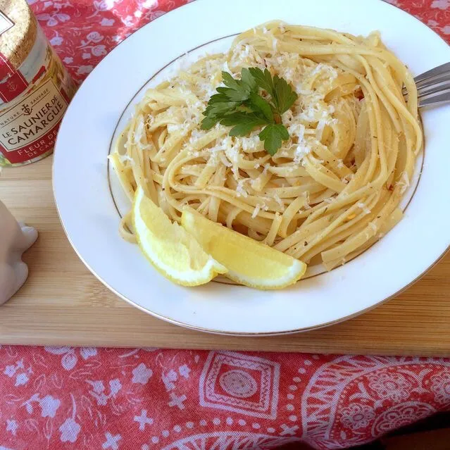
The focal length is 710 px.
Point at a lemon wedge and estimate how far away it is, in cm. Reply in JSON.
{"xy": [243, 255], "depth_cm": 37.3}
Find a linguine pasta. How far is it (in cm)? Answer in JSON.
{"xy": [308, 165], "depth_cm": 39.9}
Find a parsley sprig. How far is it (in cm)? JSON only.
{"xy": [251, 106], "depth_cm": 39.8}
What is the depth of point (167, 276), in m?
0.37
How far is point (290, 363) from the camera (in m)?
0.39
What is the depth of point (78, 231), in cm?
39.8
